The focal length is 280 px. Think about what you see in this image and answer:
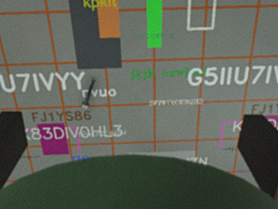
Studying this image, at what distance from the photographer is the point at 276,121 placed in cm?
22.7

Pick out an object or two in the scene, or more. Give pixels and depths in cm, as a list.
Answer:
- bolt (88, 95): 21.0 cm

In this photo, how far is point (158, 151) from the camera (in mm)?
239

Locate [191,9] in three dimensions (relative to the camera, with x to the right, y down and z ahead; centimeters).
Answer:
(3.6, -6.5, 18.6)

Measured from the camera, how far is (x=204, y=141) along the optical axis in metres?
0.235

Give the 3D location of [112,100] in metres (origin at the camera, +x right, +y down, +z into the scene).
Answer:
(-0.021, -0.003, 0.216)

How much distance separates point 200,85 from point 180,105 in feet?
0.072

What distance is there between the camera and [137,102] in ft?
0.714

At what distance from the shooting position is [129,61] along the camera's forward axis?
20.2cm

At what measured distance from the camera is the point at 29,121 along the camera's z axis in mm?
223

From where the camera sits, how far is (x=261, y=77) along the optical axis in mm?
210

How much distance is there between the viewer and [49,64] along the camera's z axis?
0.202 metres
